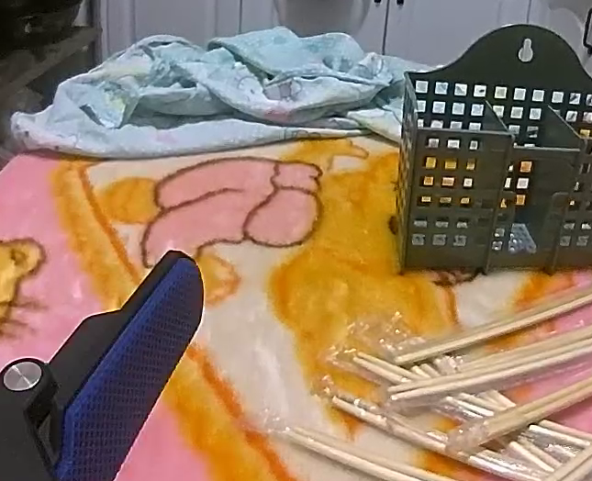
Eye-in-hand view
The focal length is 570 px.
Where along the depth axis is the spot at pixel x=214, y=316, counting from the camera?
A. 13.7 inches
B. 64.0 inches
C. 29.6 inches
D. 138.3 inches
A
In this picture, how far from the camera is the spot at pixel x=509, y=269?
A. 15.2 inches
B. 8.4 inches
A
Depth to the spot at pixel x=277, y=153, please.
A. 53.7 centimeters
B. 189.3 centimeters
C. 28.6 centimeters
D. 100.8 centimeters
A
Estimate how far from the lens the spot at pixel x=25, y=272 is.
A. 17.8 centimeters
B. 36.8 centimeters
B
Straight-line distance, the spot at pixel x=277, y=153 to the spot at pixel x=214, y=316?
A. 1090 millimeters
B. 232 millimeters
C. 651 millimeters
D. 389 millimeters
B
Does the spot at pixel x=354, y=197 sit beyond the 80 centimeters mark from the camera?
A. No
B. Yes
A
